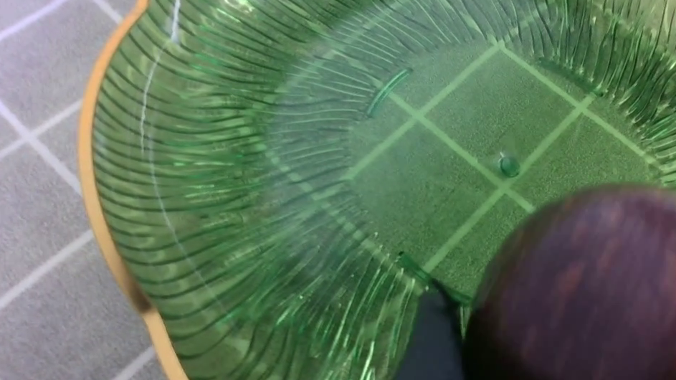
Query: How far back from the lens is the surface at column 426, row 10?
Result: That's 244mm.
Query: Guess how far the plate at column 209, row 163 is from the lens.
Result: It's roughly 207mm from the lens.
